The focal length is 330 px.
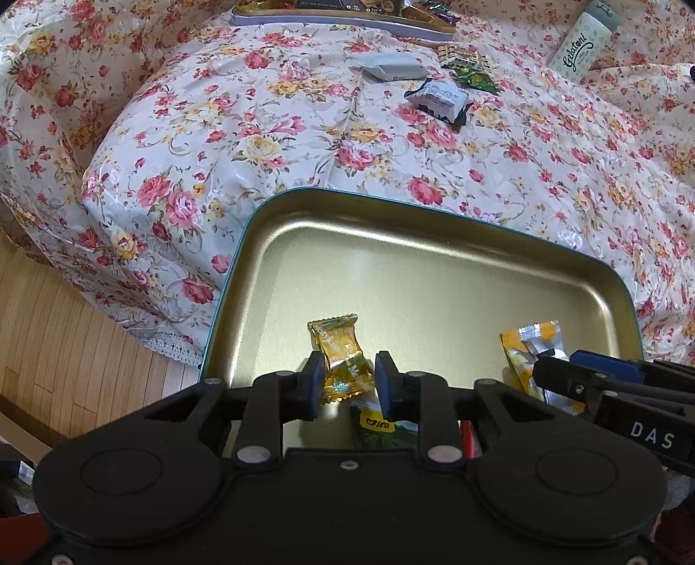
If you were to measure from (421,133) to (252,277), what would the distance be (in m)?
0.185

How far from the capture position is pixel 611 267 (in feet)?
0.696

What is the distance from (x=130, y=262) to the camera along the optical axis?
21.9 cm

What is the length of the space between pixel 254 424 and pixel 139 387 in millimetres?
800

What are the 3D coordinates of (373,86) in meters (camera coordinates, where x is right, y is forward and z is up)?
(0.022, 0.275, 0.192)

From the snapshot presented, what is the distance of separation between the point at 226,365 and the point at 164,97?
0.846 ft

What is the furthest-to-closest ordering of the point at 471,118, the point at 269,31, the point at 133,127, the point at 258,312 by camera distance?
the point at 269,31 → the point at 471,118 → the point at 133,127 → the point at 258,312

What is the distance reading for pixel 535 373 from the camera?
0.163 m

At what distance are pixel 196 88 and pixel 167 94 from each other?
0.030 metres

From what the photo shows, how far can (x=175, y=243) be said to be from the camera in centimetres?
20.9

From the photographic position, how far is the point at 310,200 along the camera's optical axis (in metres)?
0.203

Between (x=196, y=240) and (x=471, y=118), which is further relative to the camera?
(x=471, y=118)

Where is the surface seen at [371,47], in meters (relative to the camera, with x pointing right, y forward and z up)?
(0.025, 0.316, 0.284)

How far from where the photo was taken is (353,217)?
0.216 meters

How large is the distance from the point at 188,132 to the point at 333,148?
12.3cm

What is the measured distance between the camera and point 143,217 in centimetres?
20.4

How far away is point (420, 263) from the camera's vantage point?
22.0cm

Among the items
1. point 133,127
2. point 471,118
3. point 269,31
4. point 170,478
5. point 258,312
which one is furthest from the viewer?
point 269,31

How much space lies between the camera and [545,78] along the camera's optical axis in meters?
0.351

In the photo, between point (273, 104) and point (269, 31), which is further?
point (269, 31)

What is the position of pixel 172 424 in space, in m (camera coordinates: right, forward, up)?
(-0.043, 0.064, -0.034)

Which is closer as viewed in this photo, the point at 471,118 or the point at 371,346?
the point at 371,346
